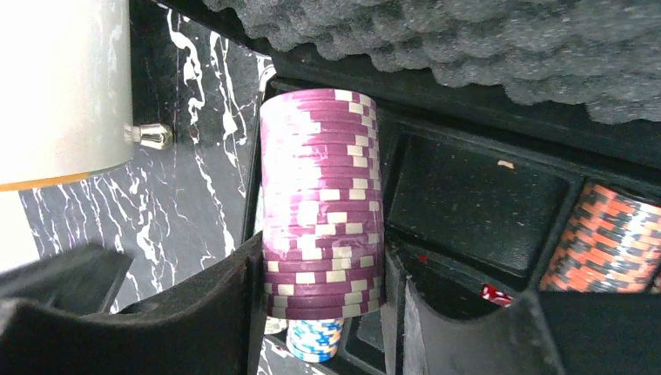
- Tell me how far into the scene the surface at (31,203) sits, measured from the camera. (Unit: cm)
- ~53 centimeters.
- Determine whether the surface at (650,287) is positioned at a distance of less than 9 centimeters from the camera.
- Nope.
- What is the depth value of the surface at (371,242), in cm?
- ~11 centimeters.
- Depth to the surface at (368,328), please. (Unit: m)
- ~0.28 meters.
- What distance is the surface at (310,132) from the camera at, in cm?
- ~11 centimeters.
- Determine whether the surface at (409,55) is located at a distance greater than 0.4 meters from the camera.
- Nope.
